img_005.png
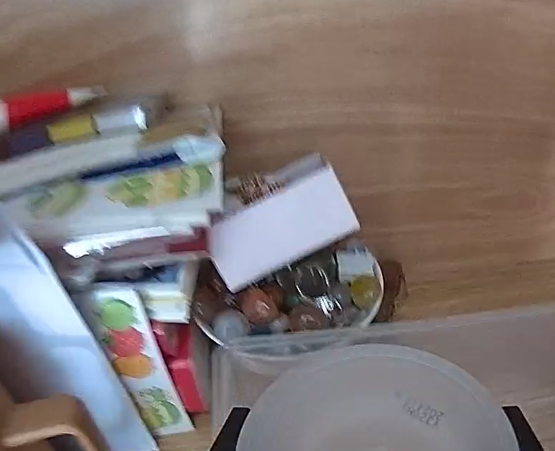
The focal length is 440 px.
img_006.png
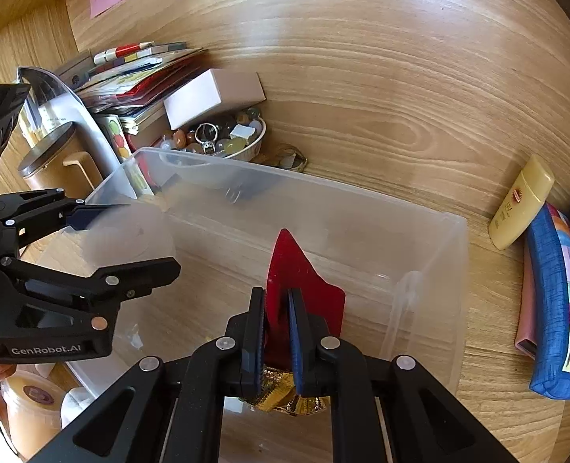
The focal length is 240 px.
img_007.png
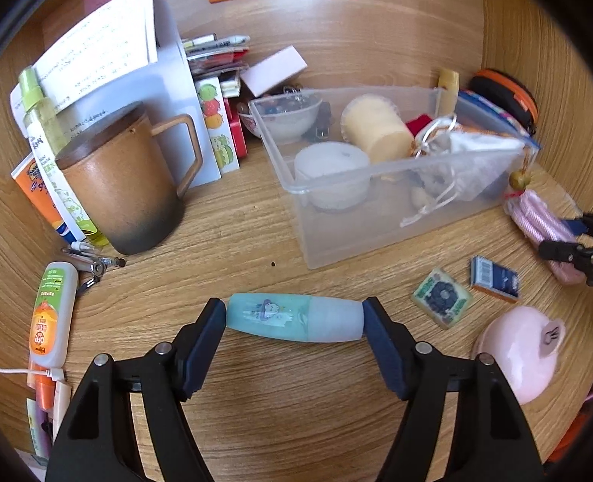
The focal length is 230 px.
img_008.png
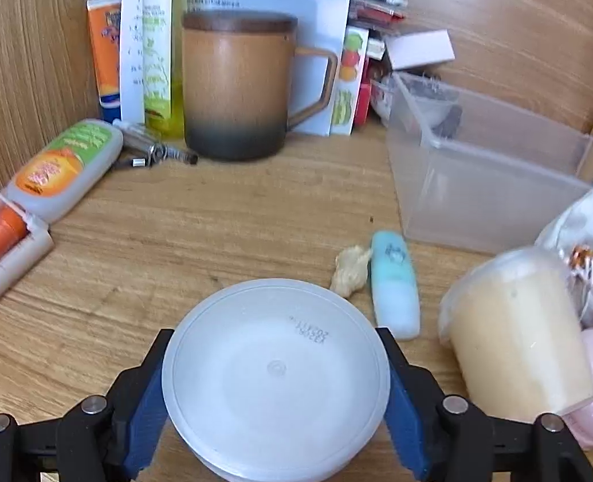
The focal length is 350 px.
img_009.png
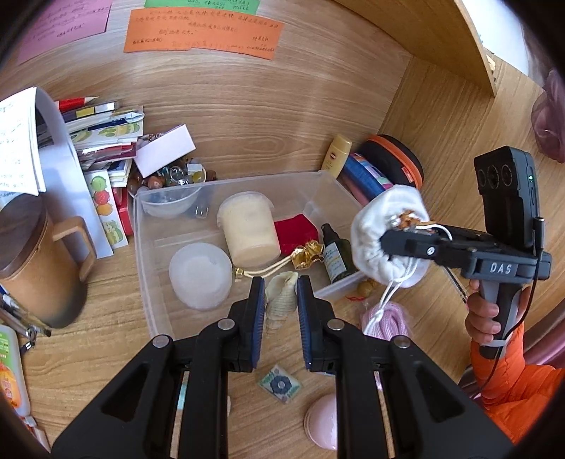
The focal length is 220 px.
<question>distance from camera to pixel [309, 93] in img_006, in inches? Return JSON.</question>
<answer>{"value_in": 8.3}</answer>
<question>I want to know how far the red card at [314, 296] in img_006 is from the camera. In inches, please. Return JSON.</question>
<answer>{"value_in": 5.3}</answer>
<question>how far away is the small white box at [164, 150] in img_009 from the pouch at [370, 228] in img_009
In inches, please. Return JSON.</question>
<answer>{"value_in": 8.7}</answer>
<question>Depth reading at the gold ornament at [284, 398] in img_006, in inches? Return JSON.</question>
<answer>{"value_in": 3.4}</answer>
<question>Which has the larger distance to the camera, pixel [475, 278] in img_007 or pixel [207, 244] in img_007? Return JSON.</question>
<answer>{"value": "pixel [207, 244] in img_007"}</answer>
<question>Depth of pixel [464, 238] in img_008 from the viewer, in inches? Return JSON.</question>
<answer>{"value_in": 8.8}</answer>
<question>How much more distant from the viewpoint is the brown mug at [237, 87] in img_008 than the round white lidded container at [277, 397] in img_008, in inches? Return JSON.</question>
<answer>{"value_in": 5.3}</answer>
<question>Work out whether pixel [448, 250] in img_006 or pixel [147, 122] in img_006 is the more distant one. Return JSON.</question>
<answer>{"value": "pixel [147, 122] in img_006"}</answer>
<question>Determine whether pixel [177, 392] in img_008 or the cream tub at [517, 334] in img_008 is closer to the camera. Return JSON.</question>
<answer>{"value": "pixel [177, 392] in img_008"}</answer>
